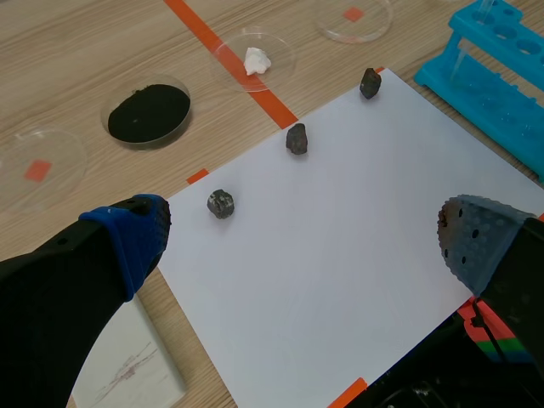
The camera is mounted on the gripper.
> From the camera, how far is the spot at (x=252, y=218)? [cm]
Around 27.9 cm
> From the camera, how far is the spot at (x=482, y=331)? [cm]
Around 23.6 cm
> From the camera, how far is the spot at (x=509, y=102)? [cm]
Around 31.1 cm
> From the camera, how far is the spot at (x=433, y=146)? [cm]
Around 30.6 cm
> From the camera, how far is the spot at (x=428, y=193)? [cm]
Around 28.5 cm
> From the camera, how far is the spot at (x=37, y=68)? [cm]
Around 37.0 cm
